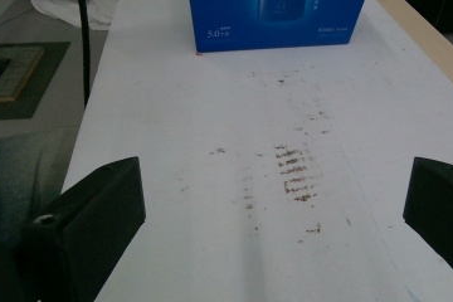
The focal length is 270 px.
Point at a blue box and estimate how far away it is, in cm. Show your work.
Pixel: (237, 24)
Opposite edges: (194, 26), (354, 26)
Size in pixels = 354 − 194 = 160 px
True size ≈ 24.0 cm
Depth = focal length × true size ÷ size in pixels = 270 × 24.0 ÷ 160 = 40.5 cm
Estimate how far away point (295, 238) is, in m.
0.249
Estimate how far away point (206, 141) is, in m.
0.315
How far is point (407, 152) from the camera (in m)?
0.311
